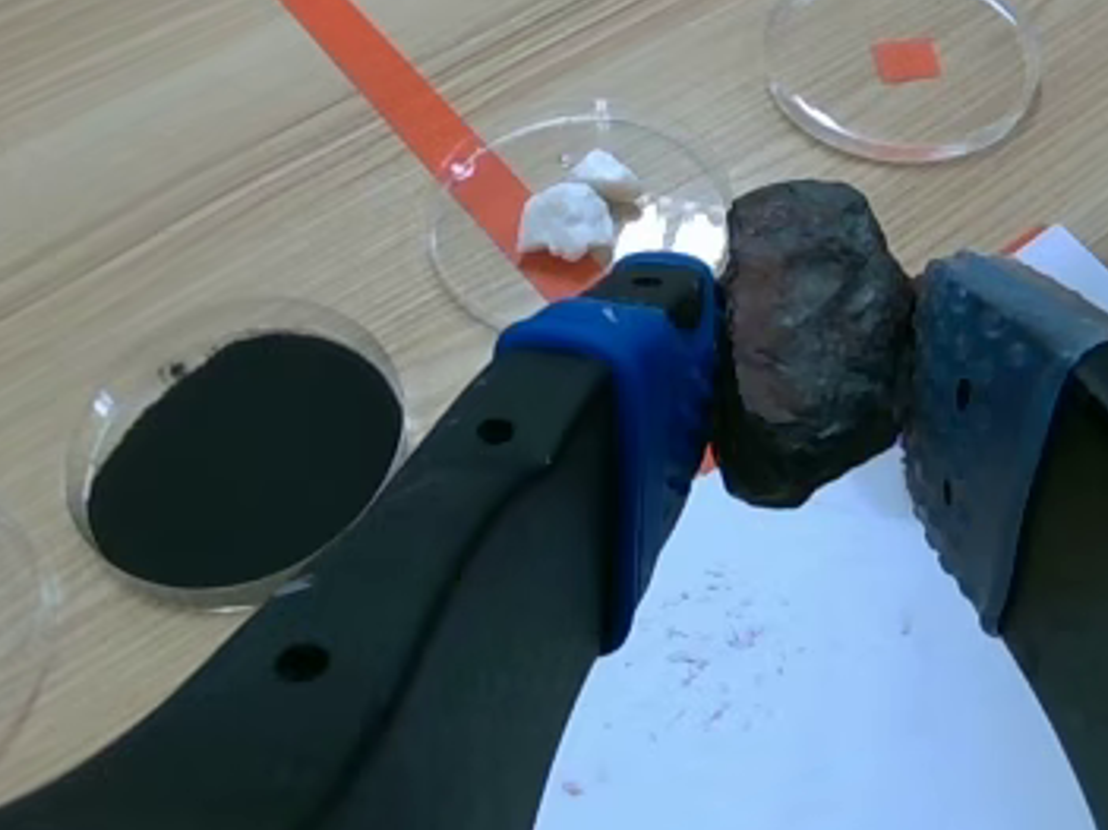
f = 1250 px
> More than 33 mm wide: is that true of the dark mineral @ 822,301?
No.
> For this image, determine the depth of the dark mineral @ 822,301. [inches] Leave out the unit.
5.7
